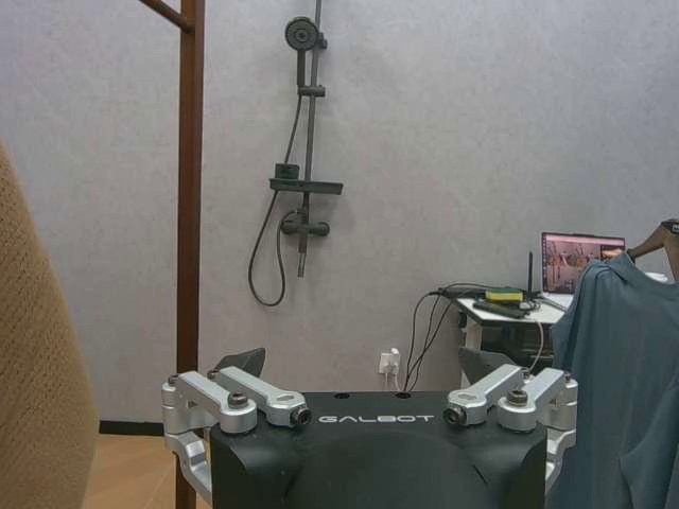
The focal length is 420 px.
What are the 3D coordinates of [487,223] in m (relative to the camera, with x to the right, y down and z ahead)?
(0.605, -0.154, 1.730)

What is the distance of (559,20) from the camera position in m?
1.63

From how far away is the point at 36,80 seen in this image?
1622mm

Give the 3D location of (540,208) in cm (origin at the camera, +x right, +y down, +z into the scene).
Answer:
(82.6, -21.6, 172.6)

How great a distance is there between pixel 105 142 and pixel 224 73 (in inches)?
21.66

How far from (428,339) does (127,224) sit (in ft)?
4.37

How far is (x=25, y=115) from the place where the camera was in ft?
5.37

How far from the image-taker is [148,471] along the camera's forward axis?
1.57m

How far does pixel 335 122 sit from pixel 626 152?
119.9 centimetres

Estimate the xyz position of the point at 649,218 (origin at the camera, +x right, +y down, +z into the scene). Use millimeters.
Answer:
(1294, -174, 1738)

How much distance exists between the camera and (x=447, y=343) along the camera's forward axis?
1.77m

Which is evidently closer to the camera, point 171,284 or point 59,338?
point 59,338

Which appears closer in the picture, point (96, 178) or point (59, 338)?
point (59, 338)

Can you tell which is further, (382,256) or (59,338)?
(382,256)

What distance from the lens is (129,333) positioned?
5.750 ft

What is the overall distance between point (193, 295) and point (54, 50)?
1.35 meters

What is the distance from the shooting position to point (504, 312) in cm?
131.0

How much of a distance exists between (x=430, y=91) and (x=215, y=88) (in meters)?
0.85

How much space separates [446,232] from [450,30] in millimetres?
797

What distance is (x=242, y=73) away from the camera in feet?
5.36

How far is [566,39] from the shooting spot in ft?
5.39
